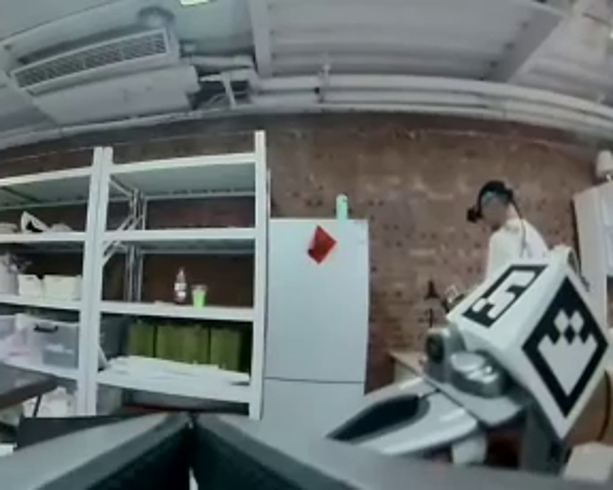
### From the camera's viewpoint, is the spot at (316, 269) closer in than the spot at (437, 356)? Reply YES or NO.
NO

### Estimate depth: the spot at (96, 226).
Depth: 160 centimeters.

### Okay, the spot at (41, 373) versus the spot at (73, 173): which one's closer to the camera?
The spot at (41, 373), it seems.

